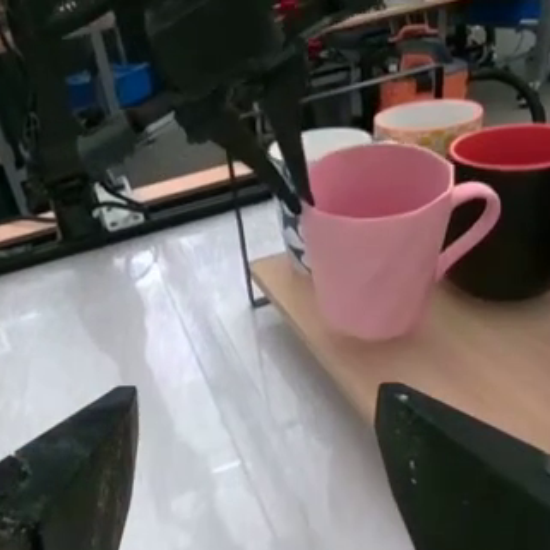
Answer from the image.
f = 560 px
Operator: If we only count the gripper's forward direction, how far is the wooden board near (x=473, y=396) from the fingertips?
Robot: 20 cm
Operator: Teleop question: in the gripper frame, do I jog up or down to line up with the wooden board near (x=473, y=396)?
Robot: down
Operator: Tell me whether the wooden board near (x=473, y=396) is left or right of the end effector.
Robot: right
